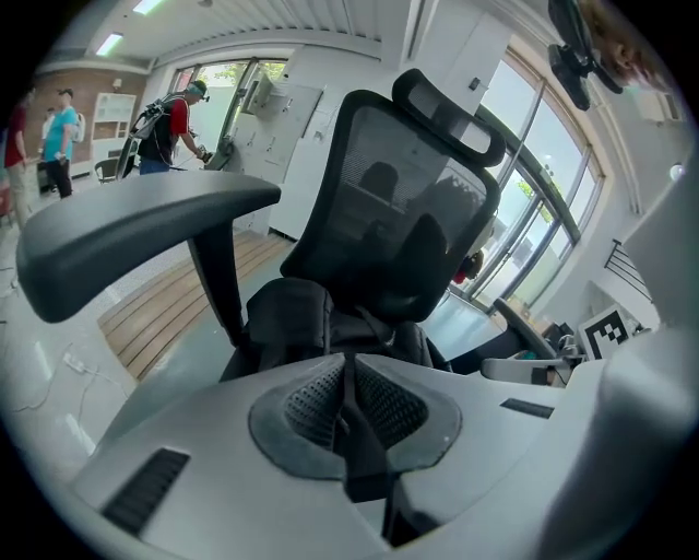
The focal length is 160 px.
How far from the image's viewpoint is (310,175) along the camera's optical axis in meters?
1.425

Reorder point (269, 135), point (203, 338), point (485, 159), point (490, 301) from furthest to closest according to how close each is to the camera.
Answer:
1. point (490, 301)
2. point (269, 135)
3. point (203, 338)
4. point (485, 159)

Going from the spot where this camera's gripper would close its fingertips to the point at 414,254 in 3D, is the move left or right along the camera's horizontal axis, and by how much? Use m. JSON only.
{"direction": "right", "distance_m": 0.162}

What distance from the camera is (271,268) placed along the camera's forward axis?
130.0cm

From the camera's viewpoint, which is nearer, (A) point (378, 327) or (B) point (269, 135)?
(A) point (378, 327)

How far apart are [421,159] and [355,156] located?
16.9 cm

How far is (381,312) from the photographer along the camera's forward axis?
50.2 centimetres

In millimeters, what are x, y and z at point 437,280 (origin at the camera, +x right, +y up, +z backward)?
(254, -16, -458)

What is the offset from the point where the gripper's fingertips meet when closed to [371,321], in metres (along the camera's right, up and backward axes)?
(0.038, -0.052, -0.261)

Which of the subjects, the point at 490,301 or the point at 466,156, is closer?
the point at 466,156

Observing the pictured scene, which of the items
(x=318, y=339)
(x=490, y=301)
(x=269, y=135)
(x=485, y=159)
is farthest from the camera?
(x=490, y=301)

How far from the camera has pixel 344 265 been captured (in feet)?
1.416

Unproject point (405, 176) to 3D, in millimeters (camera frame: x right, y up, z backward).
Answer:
(134, 246, -366)

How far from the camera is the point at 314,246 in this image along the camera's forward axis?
0.397m

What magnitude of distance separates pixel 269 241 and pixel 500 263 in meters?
3.531

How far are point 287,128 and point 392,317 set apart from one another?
189.9 centimetres

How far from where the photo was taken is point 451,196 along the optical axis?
386 mm

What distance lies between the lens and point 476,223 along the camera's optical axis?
41.4cm

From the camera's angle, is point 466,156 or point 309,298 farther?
point 466,156

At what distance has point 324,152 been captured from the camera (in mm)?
1321

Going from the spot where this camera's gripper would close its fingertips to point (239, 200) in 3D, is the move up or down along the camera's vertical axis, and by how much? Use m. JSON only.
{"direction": "up", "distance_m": 0.122}

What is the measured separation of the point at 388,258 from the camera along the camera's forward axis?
0.432 metres

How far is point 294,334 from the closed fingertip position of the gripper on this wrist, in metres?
0.086

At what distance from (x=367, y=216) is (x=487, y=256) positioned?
2.915m

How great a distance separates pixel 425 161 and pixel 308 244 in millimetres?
367

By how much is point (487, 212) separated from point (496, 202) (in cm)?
5.1

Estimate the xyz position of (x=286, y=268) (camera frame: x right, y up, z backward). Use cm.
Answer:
(-17.1, 1.8, -41.5)
